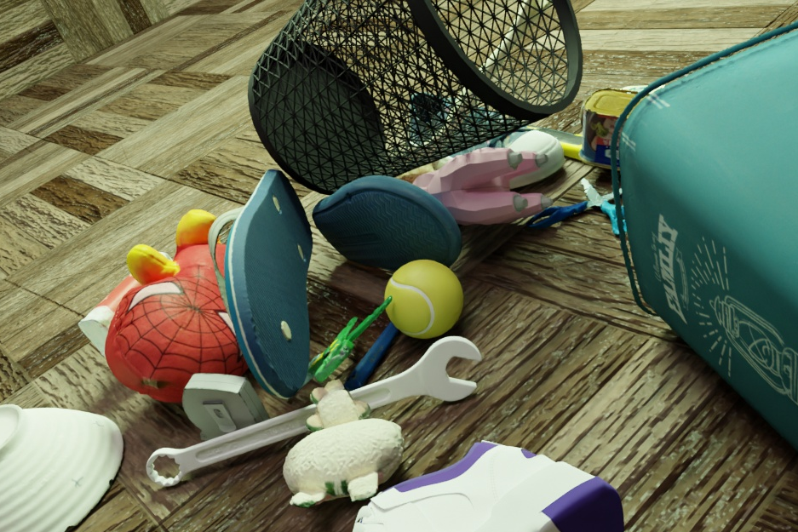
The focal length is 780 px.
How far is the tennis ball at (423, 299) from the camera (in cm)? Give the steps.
Edges: (423, 259), (423, 339)
Physical span across the line of sight ≈ 6.6 cm
Span in pixels = 339 - 259 = 80 px
Distance from the camera = focal length · physical span / span in pixels = 780 · 6.6 / 80 = 64.3 cm
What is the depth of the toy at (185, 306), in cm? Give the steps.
Edges: (180, 222), (180, 402)
Physical span across the line of sight ≈ 16.5 cm
Span in pixels = 402 - 222 = 180 px
Distance from the camera = focal length · physical span / span in pixels = 780 · 16.5 / 180 = 71.5 cm
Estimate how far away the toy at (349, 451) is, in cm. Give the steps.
Edges: (337, 380), (337, 498)
Physical span across the line of sight ≈ 8.2 cm
Span in pixels = 498 - 380 = 118 px
Distance from the camera = focal length · physical span / span in pixels = 780 · 8.2 / 118 = 54.2 cm
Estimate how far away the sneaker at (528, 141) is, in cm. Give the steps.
Edges: (399, 177), (576, 137)
Physical span across the line of sight ≈ 20.1 cm
Span in pixels = √((576 - 399)² + (177 - 137)²) = 181 px
Distance from the camera = focal length · physical span / span in pixels = 780 · 20.1 / 181 = 86.6 cm
